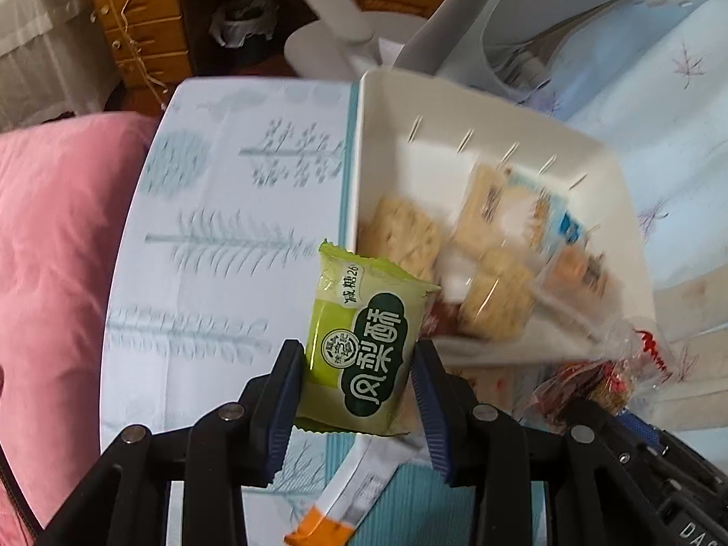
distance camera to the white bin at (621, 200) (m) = 0.284
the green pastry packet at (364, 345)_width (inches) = 1.5
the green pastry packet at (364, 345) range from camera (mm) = 113
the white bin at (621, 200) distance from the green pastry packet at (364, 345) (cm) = 36.0
